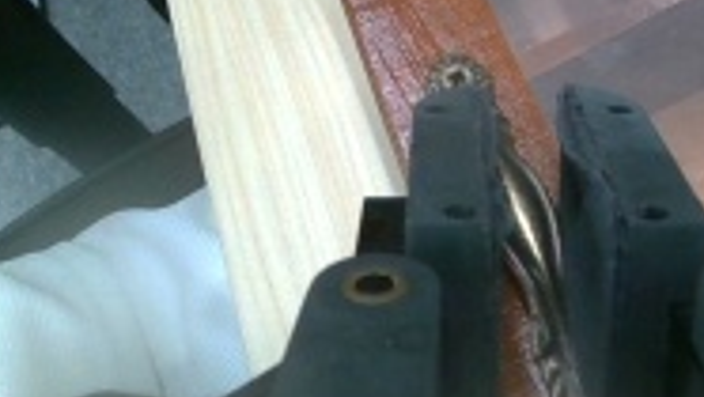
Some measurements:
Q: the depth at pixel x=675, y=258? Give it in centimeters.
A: approximately 8 cm
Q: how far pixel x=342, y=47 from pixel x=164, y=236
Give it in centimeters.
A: approximately 19 cm
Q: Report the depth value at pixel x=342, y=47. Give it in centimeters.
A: approximately 29 cm
